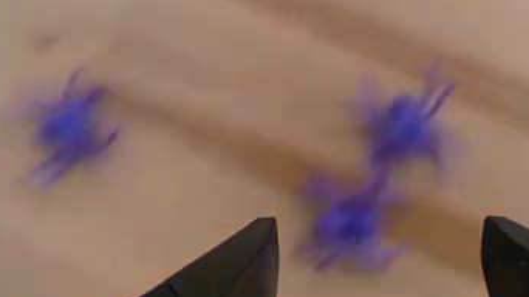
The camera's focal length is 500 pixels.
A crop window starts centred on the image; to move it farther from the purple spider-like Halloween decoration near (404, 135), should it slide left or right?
left
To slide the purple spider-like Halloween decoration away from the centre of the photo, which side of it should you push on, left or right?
left
